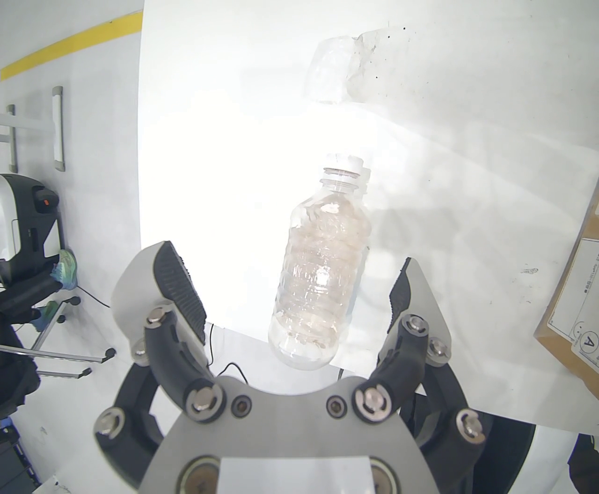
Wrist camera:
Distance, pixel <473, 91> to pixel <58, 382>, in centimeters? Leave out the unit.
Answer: 294.0
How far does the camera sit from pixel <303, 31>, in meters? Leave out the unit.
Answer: 0.186
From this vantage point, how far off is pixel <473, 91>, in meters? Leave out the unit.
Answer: 0.158
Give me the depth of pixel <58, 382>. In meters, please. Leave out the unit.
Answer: 1.733
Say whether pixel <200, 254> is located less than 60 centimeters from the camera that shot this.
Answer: yes
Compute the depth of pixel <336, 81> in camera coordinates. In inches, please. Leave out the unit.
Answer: 7.4
